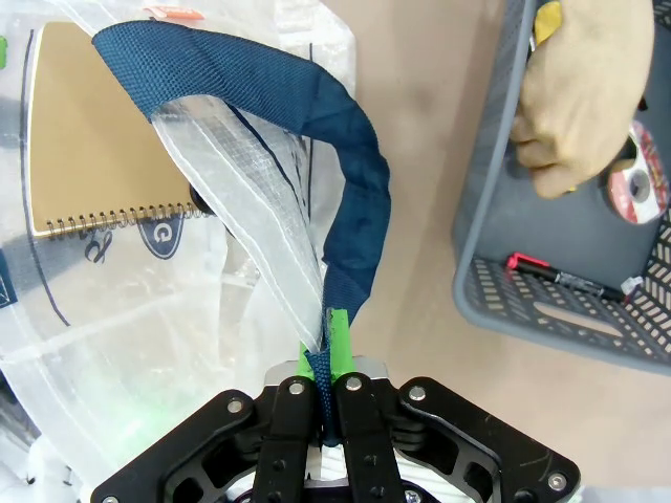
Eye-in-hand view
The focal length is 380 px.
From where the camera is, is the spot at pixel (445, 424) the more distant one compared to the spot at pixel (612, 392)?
no
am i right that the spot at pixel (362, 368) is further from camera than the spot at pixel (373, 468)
yes
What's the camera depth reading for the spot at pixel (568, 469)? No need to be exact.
7 centimeters
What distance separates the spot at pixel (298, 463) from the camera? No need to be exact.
8 centimeters
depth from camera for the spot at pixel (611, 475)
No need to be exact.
35 centimeters
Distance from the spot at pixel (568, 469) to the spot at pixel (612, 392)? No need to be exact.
38 centimeters
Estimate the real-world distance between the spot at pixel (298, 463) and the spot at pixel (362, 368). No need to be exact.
5 centimeters
